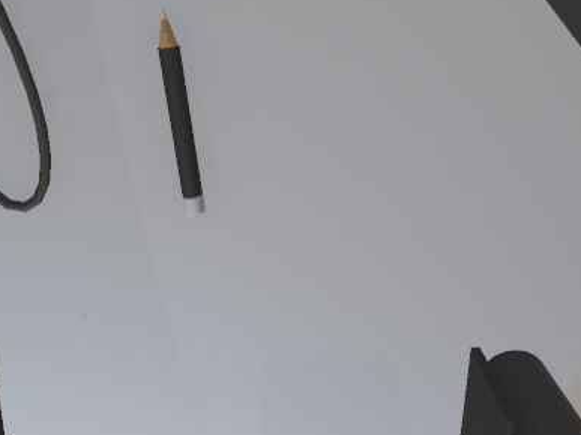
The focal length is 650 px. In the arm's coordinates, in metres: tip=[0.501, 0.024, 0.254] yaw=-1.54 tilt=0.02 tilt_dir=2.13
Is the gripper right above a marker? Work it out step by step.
Marker: at (180, 119)
Spot straight below the gripper: (262, 82)
Gap right in the image ≈ -0.043 m
Gap up in the image ≈ -0.019 m
Image right, in the arm's axes = (cos(yaw), sin(yaw)) = (cos(-1.54), sin(-1.54)) = (0.031, -1.000)
Image up, in the arm's axes = (-sin(yaw), cos(yaw)) = (1.000, 0.031)
Move = gap right × image right + gap up × image up = -0.043 × (0.031, -1.000) + (-0.019) × (1.000, 0.031) = (-0.020, 0.042) m
New position = tip + move = (0.501, 0.024) + (-0.020, 0.042) = (0.481, 0.066) m
Length of the move = √((-0.020)² + 0.042²) = 0.047 m
Lined up (within 0.02 m)? 0.047 ≥ 0.02, so no
